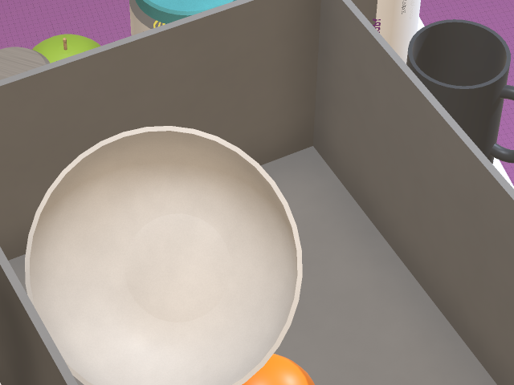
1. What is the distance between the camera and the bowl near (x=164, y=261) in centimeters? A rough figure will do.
104 cm
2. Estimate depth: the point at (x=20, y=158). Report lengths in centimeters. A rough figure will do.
112 cm
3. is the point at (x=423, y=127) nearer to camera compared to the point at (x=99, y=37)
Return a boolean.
true
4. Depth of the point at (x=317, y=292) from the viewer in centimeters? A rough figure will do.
117 cm
